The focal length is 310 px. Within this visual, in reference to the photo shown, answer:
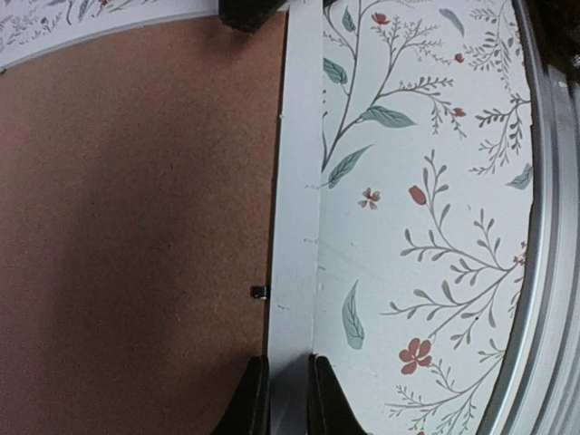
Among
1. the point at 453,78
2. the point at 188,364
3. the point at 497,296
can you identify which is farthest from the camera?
the point at 453,78

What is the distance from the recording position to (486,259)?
0.139 metres

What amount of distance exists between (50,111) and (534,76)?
31.1 cm

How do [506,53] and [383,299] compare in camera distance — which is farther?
[506,53]

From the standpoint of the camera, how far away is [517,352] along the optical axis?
129 mm

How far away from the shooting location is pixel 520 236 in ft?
0.461

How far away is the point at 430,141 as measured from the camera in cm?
15.0

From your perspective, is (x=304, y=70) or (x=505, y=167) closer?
(x=304, y=70)

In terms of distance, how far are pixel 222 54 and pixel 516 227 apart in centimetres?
17.6

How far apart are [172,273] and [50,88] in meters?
0.129

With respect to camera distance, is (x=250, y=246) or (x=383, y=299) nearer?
(x=250, y=246)

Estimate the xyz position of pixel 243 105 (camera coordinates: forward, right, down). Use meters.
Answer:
(0.114, -0.017, -0.042)

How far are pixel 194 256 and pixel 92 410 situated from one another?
8.9 centimetres

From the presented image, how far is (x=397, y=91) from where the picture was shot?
155 millimetres

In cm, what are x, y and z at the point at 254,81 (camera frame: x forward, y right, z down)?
(11.6, -1.3, -5.3)

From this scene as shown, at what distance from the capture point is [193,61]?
4.73 inches

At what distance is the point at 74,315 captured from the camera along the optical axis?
10.6 centimetres

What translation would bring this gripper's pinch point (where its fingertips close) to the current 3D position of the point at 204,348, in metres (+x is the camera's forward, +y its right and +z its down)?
(0.007, -0.030, -0.003)

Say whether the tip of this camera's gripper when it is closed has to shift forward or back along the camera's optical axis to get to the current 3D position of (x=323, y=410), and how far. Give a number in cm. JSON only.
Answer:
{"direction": "back", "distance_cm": 3.1}

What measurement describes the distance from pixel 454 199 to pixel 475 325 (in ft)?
0.220

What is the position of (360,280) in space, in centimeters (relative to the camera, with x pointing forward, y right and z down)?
(13.8, 3.4, 3.1)

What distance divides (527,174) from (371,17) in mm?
138

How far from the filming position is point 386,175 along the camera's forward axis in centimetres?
14.6

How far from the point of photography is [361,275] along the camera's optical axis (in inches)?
5.43

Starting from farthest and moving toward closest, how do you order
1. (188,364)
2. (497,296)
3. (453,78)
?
(453,78) → (497,296) → (188,364)

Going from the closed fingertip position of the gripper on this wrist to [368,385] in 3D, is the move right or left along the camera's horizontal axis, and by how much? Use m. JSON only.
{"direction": "right", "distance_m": 0.038}

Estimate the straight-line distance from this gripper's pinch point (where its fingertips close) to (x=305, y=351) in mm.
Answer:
9
